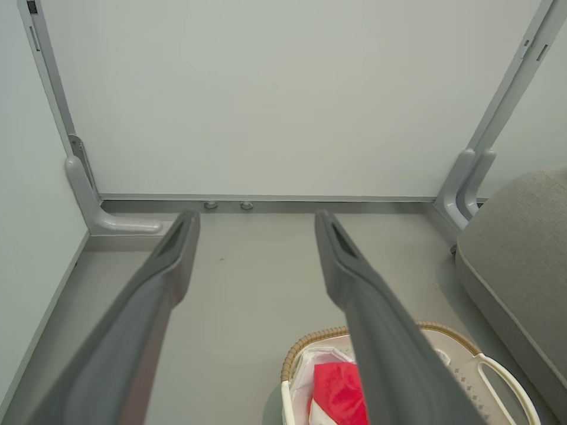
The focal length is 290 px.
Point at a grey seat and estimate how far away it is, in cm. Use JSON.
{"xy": [540, 257], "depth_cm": 41.2}
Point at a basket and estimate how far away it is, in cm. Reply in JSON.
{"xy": [464, 360], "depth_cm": 38.2}
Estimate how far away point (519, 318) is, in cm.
44.0
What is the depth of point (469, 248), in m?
0.541
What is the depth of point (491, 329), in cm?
54.2
